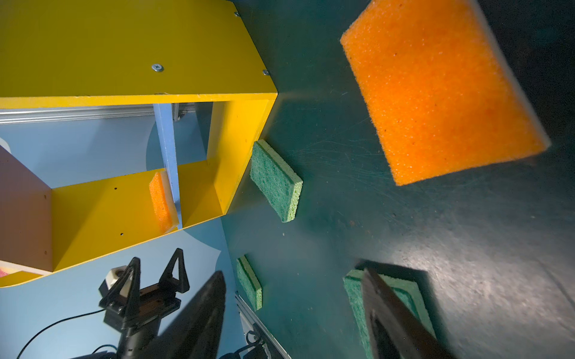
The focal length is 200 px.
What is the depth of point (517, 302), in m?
0.116
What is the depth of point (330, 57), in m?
0.197
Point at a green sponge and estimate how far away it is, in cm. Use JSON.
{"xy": [278, 182], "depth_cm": 28.5}
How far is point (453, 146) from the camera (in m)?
0.112
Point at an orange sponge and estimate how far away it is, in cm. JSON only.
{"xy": [454, 117], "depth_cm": 10.9}
